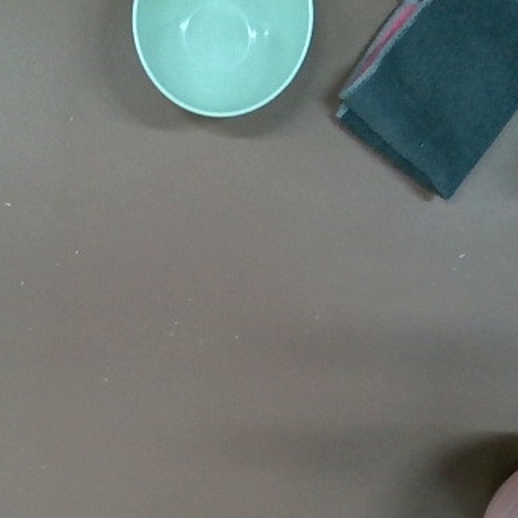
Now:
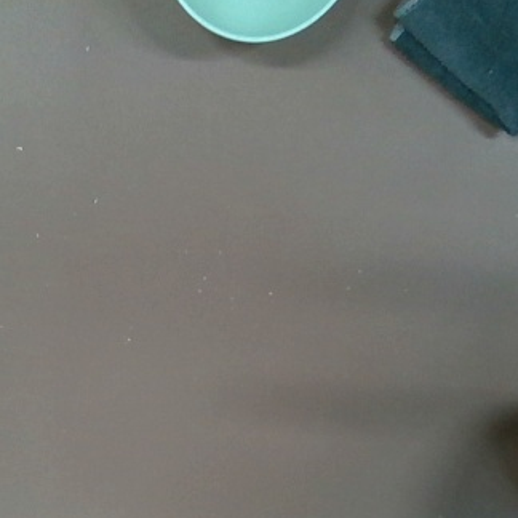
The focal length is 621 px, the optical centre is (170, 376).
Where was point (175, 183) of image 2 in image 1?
[149, 236]
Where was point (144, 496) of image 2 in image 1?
out of view
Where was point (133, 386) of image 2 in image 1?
[109, 423]
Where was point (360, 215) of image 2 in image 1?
[315, 266]
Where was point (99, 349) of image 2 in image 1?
[78, 388]
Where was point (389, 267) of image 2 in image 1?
[342, 314]
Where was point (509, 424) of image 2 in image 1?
[457, 458]
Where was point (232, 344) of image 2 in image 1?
[202, 384]
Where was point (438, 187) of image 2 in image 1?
[383, 243]
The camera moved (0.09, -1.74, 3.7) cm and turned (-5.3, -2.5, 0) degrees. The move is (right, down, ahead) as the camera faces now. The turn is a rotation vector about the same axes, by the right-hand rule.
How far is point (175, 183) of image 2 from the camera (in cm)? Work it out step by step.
In image 1: (149, 236)
Lens distortion: small
Corrected for the turn = (149, 236) rotated by (5.3, 2.5, 0) degrees = (176, 174)
Shift in y = 174 - 183 = -9 px, too small to triangulate
Depth by eye ≈ 45.3 cm
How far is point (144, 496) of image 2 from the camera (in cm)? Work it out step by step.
In image 1: out of view, so can't triangulate
Depth by eye ≈ 56.0 cm
